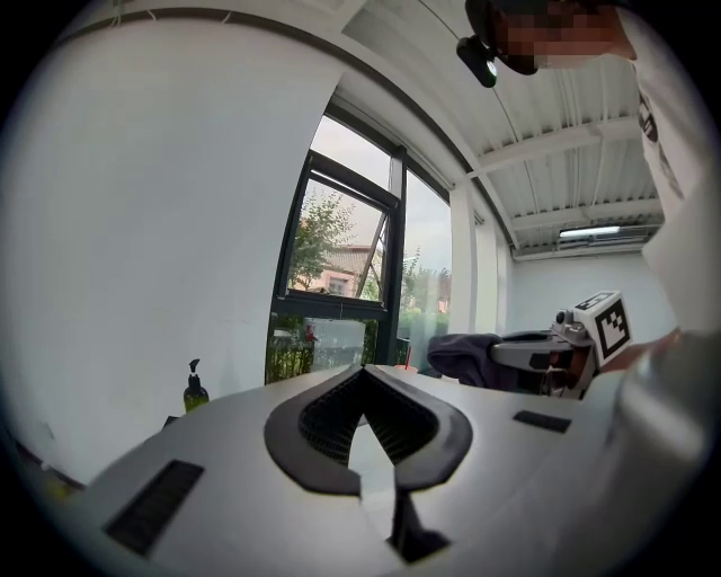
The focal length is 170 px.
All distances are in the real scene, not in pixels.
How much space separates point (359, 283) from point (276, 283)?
0.526m

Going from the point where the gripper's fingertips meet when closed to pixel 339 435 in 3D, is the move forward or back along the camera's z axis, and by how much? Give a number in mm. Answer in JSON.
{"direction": "back", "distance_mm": 33}

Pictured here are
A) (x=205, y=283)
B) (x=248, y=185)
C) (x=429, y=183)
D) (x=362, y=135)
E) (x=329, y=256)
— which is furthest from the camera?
(x=429, y=183)

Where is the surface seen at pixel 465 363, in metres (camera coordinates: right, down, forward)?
(0.130, 0.098, 0.181)

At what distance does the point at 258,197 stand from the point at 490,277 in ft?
9.020

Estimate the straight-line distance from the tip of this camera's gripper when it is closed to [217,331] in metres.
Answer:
0.520

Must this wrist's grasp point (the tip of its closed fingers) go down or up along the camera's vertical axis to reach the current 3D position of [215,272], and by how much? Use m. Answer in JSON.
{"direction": "up", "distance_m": 0.090}

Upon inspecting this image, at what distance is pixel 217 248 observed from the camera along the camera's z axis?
40.7 centimetres

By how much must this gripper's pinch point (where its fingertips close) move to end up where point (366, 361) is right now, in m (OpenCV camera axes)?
(0.030, 0.497, 1.052)

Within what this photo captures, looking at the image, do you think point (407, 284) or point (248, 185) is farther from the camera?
point (407, 284)

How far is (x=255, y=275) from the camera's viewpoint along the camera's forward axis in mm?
471

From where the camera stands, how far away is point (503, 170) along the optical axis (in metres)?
1.529

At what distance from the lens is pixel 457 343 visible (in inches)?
7.34

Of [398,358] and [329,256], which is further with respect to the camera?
[398,358]

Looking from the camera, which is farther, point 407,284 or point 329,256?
point 407,284

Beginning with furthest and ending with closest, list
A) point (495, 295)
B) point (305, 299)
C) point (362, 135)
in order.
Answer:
point (495, 295)
point (362, 135)
point (305, 299)

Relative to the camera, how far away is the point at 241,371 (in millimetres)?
428

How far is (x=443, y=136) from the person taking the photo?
4.215ft

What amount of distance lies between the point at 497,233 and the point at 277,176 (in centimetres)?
329.0

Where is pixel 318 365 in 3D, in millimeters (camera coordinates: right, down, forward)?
(-269, 504, 984)

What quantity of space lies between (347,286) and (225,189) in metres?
0.787

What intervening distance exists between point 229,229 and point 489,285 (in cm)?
280.3

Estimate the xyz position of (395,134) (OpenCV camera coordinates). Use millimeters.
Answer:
(293, -1278, 1150)

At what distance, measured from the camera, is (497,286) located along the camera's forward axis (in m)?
2.066

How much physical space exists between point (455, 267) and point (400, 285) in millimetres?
836

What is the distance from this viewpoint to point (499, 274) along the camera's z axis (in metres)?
2.630

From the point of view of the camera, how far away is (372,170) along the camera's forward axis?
4.096 ft
